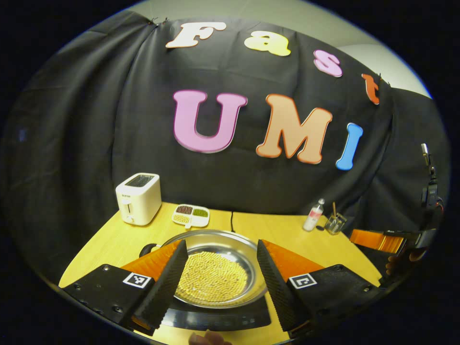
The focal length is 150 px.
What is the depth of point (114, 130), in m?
0.56
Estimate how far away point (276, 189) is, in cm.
69.9
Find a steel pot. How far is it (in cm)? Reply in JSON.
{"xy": [223, 239], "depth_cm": 40.2}
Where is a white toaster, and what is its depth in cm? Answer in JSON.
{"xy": [139, 197], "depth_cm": 45.2}
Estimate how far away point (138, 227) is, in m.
0.49
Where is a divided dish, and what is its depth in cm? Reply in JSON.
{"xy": [191, 215], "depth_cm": 62.6}
